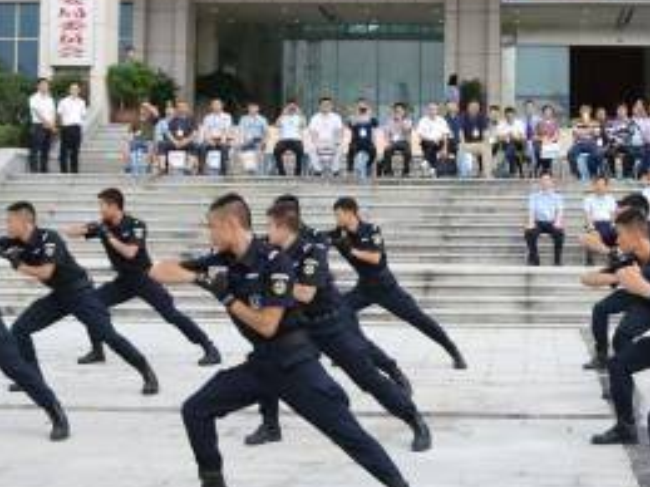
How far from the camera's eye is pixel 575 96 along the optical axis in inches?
1350

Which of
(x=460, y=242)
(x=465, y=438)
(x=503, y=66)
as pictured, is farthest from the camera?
(x=503, y=66)

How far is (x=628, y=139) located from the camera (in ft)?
74.6

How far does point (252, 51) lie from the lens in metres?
36.8

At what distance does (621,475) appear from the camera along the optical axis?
25.7 ft

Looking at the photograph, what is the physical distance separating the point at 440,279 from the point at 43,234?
26.8 feet

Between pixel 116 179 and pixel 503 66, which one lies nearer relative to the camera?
pixel 116 179

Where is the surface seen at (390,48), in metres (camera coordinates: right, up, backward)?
(1.89, 5.69, -35.77)

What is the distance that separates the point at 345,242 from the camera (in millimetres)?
11378

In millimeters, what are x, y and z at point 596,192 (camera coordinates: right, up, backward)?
(3951, 736, -17669)

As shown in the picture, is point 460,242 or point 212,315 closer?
point 212,315

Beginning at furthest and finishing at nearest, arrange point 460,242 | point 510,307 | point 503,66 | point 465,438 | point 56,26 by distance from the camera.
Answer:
point 503,66 → point 56,26 → point 460,242 → point 510,307 → point 465,438

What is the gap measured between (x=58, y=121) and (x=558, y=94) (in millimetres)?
15332

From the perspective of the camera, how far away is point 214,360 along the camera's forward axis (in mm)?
12738

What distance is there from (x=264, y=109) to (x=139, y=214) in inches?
599

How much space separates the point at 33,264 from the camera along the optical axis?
10322mm

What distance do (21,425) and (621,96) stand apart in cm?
2732

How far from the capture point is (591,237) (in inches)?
357

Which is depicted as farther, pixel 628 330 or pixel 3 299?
pixel 3 299

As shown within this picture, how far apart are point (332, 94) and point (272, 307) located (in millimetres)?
29937

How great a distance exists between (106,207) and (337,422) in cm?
535

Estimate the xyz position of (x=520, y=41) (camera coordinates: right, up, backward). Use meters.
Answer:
(5.47, 5.67, -33.96)

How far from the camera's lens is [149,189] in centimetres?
2282
